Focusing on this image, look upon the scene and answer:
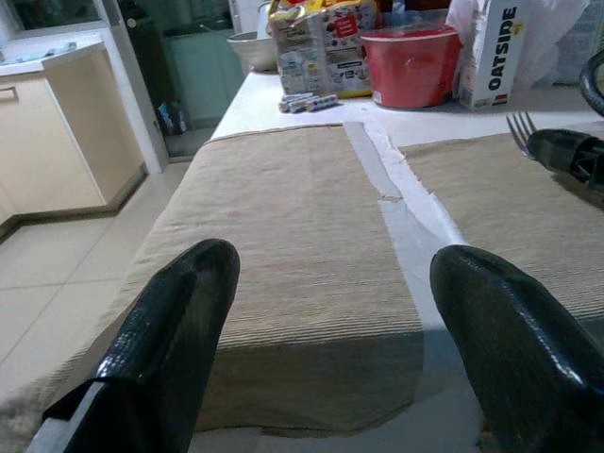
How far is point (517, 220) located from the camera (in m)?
0.249

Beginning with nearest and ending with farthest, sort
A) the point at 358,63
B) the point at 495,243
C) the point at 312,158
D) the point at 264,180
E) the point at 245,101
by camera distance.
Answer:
the point at 495,243, the point at 264,180, the point at 312,158, the point at 358,63, the point at 245,101

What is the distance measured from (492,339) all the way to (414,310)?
12.3cm

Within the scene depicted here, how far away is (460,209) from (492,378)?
0.210m

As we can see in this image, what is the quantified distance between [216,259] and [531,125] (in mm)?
390

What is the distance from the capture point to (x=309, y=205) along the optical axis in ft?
0.981

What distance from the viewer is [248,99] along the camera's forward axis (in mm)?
602

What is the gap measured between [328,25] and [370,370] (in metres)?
0.455

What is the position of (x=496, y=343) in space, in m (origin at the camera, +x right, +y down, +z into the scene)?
(0.037, 0.023, 0.074)

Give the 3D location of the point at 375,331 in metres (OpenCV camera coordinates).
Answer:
(0.034, 0.053, 0.189)

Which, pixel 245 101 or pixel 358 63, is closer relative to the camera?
pixel 358 63

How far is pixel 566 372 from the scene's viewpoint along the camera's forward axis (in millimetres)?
57

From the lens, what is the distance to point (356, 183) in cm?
32.2

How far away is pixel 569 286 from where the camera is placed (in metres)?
0.195

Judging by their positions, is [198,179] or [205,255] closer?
[205,255]

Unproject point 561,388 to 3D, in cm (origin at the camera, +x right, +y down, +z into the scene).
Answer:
(3.8, 2.5, 5.7)

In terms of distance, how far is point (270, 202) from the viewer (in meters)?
0.310

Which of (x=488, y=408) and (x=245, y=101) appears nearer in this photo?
(x=488, y=408)

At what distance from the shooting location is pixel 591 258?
211 millimetres

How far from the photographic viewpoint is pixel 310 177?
0.340 m

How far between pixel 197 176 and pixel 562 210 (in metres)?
0.304

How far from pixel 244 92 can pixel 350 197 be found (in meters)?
0.418

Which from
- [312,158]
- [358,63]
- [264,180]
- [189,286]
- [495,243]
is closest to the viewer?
[189,286]
